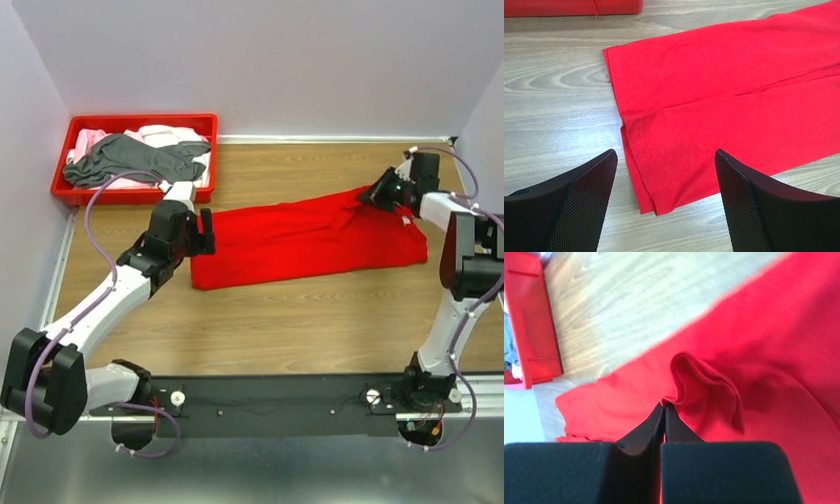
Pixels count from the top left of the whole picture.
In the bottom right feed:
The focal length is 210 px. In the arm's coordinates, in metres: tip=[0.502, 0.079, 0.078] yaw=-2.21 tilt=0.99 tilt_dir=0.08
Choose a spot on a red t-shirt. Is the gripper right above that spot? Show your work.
Red t-shirt: at (708, 383)
Where the gripper would land: (688, 398)
Error right in the picture ≈ 0.008 m
Error up in the picture ≈ 0.011 m
Picture right, in the arm's axes = (cos(yaw), sin(yaw)) = (cos(-2.21), sin(-2.21)) = (-0.597, -0.803)
Picture up, in the arm's axes = (-sin(yaw), cos(yaw)) = (0.803, -0.597)
Move = error right × picture right + error up × picture up = 0.008 × (-0.597, -0.803) + 0.011 × (0.803, -0.597) = (0.004, -0.013) m
Target = tip + move = (0.502, 0.079) + (0.004, -0.013) = (0.506, 0.066) m
Distance to move = √(0.004² + (-0.013)²) = 0.014 m
Lined up (within 0.02 m)? 0.014 < 0.02, so yes
